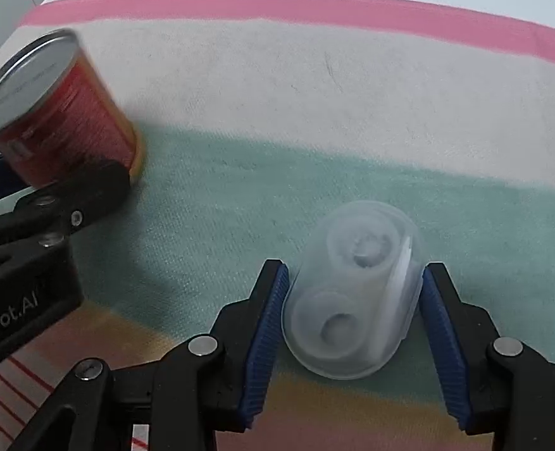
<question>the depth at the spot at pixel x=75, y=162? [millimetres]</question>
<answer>130 mm</answer>
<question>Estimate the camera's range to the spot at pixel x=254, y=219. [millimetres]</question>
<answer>147 mm</answer>
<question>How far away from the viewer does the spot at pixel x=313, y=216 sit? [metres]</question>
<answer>0.14 m</answer>
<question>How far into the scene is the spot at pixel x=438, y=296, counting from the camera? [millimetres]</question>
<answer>96 mm</answer>
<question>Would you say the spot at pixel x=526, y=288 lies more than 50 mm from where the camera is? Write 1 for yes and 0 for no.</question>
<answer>1</answer>
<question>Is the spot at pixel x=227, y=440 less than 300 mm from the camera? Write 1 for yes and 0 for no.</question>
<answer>1</answer>
